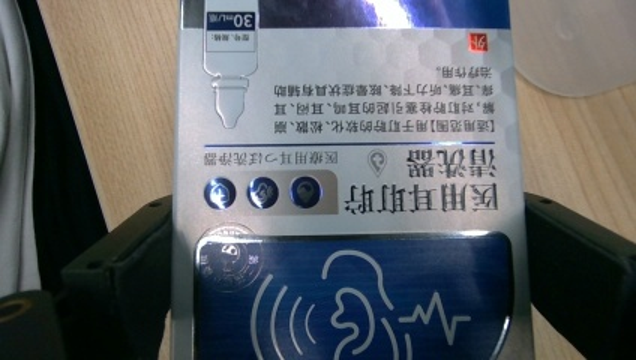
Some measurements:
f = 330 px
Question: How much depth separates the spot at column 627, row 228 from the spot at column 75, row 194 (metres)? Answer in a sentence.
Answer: Along the viewing axis, the spot at column 75, row 194 lies beyond the spot at column 627, row 228 by 0.065 m.

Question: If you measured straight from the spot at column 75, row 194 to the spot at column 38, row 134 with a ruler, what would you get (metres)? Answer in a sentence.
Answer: The segment joining the spot at column 75, row 194 and the spot at column 38, row 134 has a length of 0.038 m.

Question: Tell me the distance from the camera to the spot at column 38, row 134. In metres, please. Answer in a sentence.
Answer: The spot at column 38, row 134 lies at roughly 0.181 m from the camera.

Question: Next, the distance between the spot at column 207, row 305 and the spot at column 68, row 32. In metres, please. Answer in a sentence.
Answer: The Euclidean distance from the spot at column 207, row 305 to the spot at column 68, row 32 measures 0.123 m.

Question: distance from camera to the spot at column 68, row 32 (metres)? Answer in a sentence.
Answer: The distance between the lens and the spot at column 68, row 32 is 0.125 m.

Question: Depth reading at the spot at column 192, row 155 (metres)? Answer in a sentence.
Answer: The distance between the lens and the spot at column 192, row 155 is 0.076 m.

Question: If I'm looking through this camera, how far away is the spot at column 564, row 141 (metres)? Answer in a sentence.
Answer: The estimated depth of the spot at column 564, row 141 from the camera is 0.126 m.

